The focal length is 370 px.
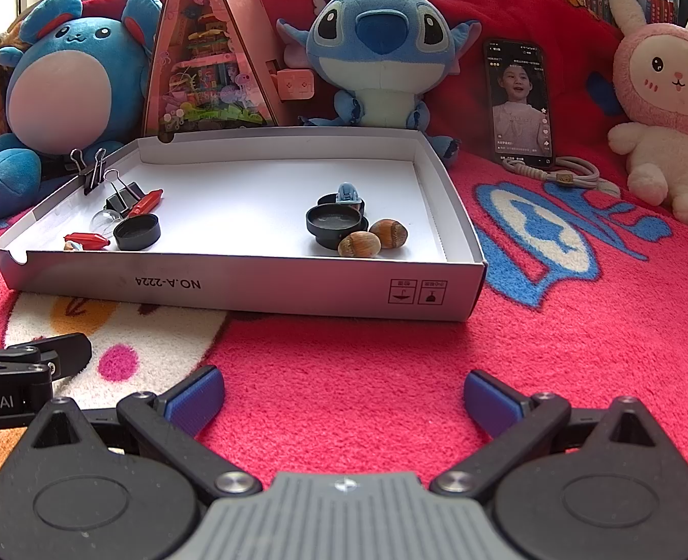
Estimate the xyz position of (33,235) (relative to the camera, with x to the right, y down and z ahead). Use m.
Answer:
(-0.230, -0.033, 0.210)

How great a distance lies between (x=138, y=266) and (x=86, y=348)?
0.049m

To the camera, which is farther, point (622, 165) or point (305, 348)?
point (622, 165)

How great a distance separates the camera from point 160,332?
170 millimetres

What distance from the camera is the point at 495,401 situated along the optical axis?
110 millimetres

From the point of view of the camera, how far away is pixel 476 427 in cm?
13.6

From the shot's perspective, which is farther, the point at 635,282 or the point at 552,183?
the point at 552,183

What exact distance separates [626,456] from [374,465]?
91 millimetres

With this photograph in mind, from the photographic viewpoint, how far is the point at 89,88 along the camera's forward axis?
1.008 ft

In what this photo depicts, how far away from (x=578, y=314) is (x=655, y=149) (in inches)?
12.45

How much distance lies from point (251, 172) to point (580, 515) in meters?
0.342

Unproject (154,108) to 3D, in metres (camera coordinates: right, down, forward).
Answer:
(-0.214, -0.194, 0.359)

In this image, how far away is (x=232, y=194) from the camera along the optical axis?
294mm

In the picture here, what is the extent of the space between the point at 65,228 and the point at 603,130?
0.596 m

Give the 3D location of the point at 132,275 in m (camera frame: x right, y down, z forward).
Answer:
(-0.108, -0.002, 0.172)

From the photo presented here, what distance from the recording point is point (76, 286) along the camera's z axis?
18.0 cm

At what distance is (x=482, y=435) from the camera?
0.434 ft

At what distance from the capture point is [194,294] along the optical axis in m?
0.178

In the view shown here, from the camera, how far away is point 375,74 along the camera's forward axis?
317mm

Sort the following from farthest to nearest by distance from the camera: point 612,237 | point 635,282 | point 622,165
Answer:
1. point 622,165
2. point 612,237
3. point 635,282

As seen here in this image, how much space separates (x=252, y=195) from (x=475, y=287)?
0.193m

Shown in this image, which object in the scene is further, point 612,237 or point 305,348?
point 612,237

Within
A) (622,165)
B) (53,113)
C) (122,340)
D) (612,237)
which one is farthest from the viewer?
(622,165)
